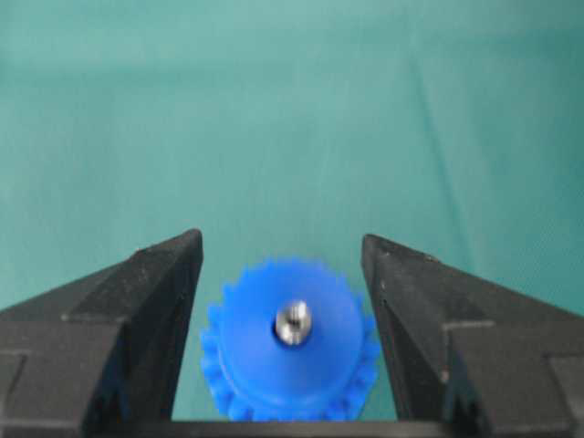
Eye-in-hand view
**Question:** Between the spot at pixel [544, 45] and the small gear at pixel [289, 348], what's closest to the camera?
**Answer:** the small gear at pixel [289, 348]

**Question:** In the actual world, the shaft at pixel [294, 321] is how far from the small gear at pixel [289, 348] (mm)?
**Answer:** 9 mm

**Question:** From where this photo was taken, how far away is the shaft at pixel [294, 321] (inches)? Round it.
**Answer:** 8 in

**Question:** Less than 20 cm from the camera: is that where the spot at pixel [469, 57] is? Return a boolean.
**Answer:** false

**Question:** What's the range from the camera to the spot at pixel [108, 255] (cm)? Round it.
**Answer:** 26 cm

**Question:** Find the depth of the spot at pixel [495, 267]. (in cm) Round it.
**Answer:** 26 cm

